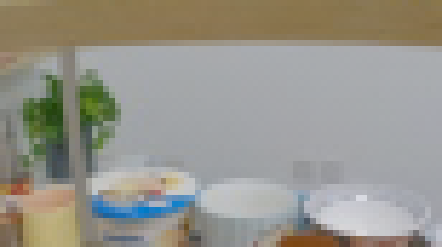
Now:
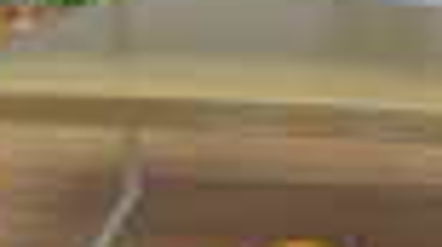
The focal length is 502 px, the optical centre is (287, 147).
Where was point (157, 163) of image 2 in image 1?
out of view
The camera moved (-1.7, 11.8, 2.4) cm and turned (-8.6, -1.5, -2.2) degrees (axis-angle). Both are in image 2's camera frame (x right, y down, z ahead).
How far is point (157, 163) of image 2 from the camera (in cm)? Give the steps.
In image 1: out of view, so can't triangulate
Estimated depth ≈ 43.8 cm
